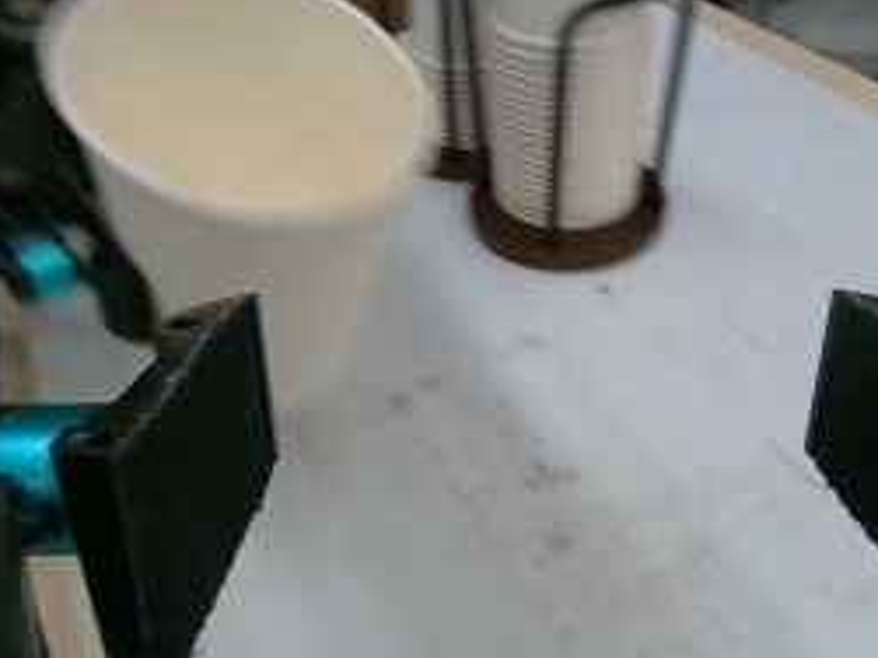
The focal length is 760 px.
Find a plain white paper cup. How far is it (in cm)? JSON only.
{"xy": [239, 96], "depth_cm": 17.7}
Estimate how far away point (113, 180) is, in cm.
15.3
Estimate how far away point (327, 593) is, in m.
0.27
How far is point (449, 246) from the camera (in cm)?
40.6
